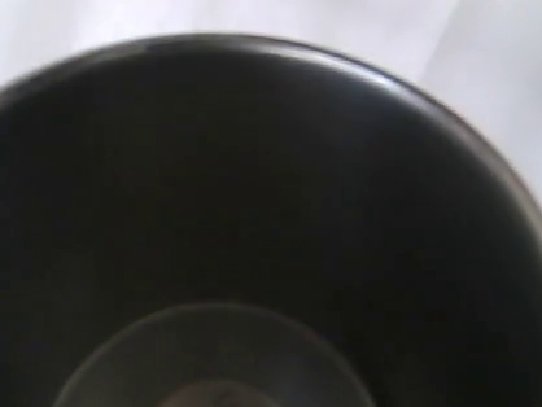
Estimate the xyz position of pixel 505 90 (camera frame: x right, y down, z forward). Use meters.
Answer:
(0.194, -0.095, 0.556)

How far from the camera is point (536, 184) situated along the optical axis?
22.25 inches

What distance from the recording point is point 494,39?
55.1 centimetres

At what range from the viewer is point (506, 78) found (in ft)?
1.819

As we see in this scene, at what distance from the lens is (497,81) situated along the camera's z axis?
555 millimetres

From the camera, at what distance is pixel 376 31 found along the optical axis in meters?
0.553

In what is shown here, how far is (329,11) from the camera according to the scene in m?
0.553

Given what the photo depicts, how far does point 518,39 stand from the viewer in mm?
550

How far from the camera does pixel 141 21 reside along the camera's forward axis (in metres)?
0.562

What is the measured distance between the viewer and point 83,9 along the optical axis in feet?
1.848

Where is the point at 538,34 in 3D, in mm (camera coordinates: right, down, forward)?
(218, -139, 549)
